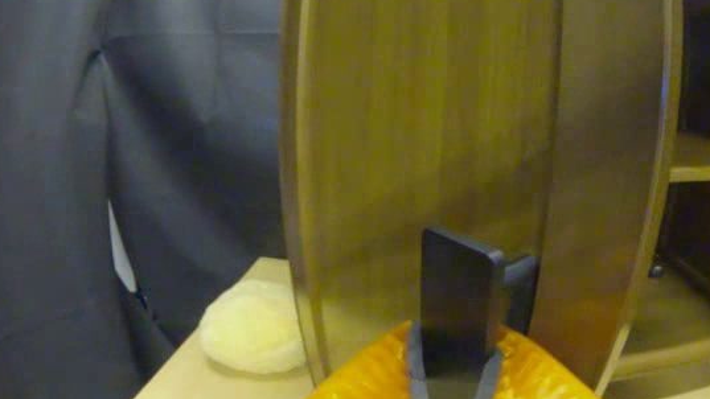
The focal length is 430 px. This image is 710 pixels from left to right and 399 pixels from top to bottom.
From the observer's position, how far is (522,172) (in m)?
0.129

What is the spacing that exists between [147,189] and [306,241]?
0.730 m

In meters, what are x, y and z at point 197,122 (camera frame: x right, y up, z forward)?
(-0.324, 0.161, 0.806)

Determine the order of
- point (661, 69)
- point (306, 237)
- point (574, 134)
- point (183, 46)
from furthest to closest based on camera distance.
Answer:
point (183, 46) > point (306, 237) > point (574, 134) > point (661, 69)

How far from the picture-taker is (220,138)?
812 mm

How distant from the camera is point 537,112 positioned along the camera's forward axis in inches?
4.70

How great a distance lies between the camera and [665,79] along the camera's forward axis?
0.251 ft

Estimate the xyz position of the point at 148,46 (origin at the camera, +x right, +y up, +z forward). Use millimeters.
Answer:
(-447, 327, 758)

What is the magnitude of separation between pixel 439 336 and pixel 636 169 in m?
0.076

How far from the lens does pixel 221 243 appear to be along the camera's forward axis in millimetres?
903

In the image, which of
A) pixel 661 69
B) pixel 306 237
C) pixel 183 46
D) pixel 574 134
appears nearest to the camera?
pixel 661 69

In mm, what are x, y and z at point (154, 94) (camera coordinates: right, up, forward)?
(-430, 222, 794)

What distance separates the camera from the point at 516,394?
9.1cm

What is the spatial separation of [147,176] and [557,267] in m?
0.911

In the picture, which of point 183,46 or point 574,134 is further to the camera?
point 183,46

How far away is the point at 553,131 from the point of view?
11.5cm

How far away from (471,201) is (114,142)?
0.908 m

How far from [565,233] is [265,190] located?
30.14 inches

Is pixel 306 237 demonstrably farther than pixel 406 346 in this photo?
Yes

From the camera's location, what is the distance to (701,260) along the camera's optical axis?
16.85 inches

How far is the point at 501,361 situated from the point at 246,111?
0.763 meters

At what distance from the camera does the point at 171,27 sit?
2.426 feet

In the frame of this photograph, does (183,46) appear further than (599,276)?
Yes
